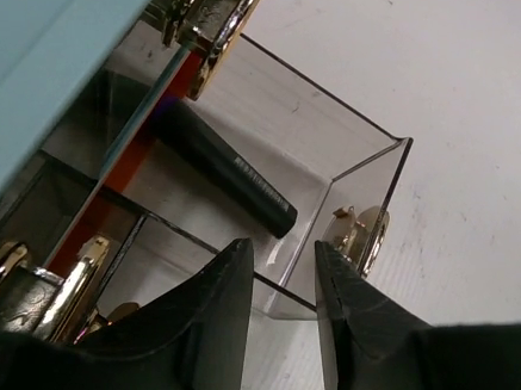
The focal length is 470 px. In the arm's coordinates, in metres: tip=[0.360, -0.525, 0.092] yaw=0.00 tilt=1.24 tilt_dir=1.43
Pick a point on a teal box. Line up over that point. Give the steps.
Teal box: pixel (22, 25)
Spot straight below the gripper: (225, 281)
Error right in the image ≈ -0.065 m
Error up in the image ≈ 0.011 m
Image right, in the arm's axes = (cos(yaw), sin(yaw)) = (cos(0.00), sin(0.00)) = (1.000, 0.000)
Image up, in the arm's axes = (-sin(yaw), cos(yaw)) = (0.000, 1.000)
Move = error right × image right + error up × image up = -0.065 × (1.000, 0.000) + 0.011 × (0.000, 1.000) = (-0.065, 0.011) m
Target = tip + move = (0.360, -0.525) + (-0.065, 0.011) = (0.295, -0.514) m
Distance to move = √((-0.065)² + 0.011²) = 0.066 m
Already lined up (within 0.02 m)? 0.066 ≥ 0.02, so no
